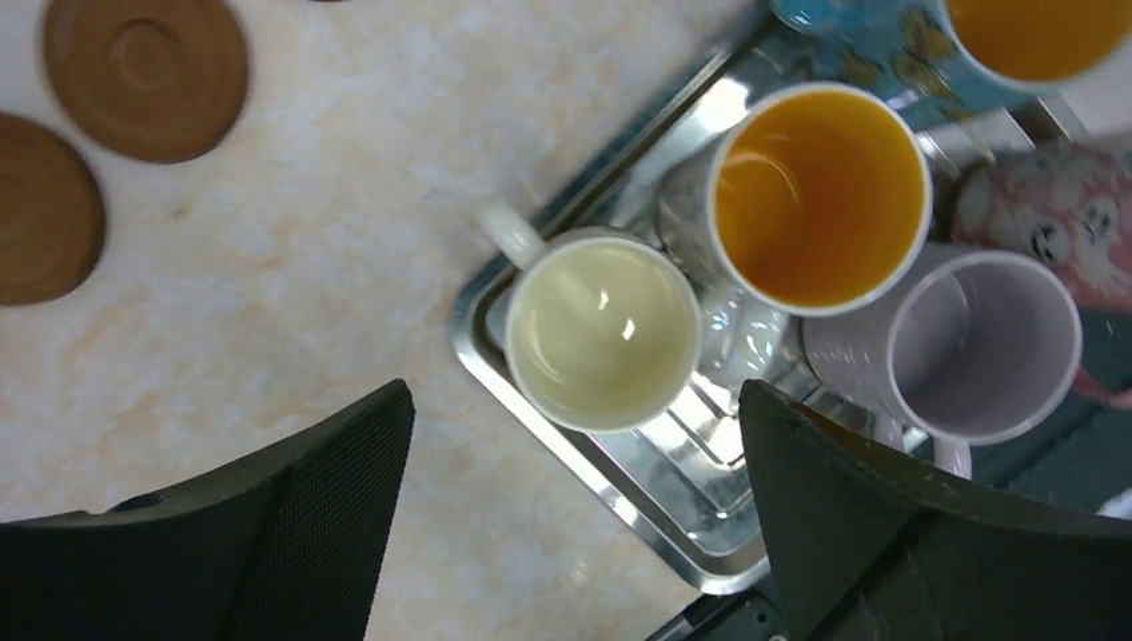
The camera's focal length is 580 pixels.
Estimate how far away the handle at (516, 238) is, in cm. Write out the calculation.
Physical size ≈ 3.5 cm
Edges: (484, 206), (537, 259)
Size in the image = √((537 − 484)² + (259 − 206)²) = 75 px
Distance from the camera = focal length × physical size ÷ size in the image = 580 × 3.5 ÷ 75 = 27.1 cm
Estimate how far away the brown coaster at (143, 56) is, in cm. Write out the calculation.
Physical size ≈ 10.8 cm
Edges: (50, 81), (247, 81)
Size in the image = 247 − 50 = 197 px
Distance from the camera = focal length × physical size ÷ size in the image = 580 × 10.8 ÷ 197 = 31.8 cm
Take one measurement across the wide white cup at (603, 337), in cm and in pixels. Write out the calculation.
Physical size ≈ 9.6 cm
Edges: (583, 228), (620, 430)
Size in the image = √((620 − 583)² + (430 − 228)²) = 205 px
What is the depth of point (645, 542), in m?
0.36
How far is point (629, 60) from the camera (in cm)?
32.8
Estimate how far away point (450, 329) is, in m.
0.35
